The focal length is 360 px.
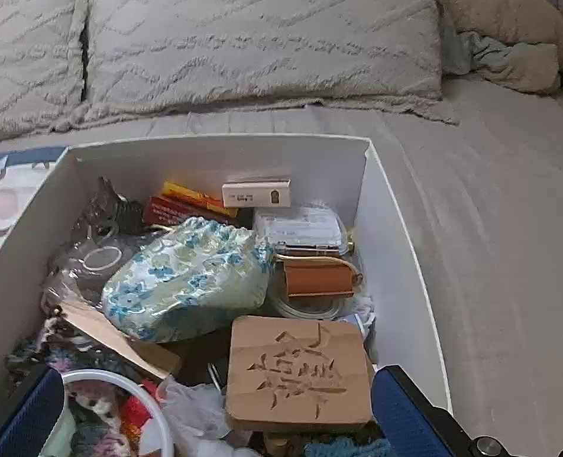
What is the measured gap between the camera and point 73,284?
220 millimetres

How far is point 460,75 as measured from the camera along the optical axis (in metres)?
0.713

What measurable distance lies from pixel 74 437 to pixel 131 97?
565mm

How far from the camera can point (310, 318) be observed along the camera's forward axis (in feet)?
0.745

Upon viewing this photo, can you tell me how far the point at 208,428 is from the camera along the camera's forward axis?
0.156 meters

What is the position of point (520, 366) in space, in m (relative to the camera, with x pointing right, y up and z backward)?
(0.220, -0.113, -0.260)

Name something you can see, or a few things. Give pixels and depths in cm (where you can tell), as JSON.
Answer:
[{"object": "white box", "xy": [405, 236], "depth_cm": 20.6}, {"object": "carved wooden block", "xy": [296, 372], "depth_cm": 17.5}, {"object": "white ring", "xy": [104, 454]}, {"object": "flowered cloth pouch", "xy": [187, 280], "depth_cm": 19.3}, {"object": "bed", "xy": [542, 271]}]

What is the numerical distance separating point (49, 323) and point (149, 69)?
0.504 meters

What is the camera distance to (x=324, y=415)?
0.158m

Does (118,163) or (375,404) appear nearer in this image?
(375,404)

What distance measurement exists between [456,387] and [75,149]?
38.0cm

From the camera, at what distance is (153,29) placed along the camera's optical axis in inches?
21.71

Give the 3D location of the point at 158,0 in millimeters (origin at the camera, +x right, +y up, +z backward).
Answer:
(-201, 423, -544)

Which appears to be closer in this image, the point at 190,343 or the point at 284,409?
the point at 284,409

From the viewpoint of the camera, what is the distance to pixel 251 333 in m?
0.190

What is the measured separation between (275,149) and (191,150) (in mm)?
69

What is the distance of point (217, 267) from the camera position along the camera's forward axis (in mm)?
204

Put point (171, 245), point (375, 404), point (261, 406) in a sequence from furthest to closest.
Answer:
point (171, 245) > point (261, 406) > point (375, 404)
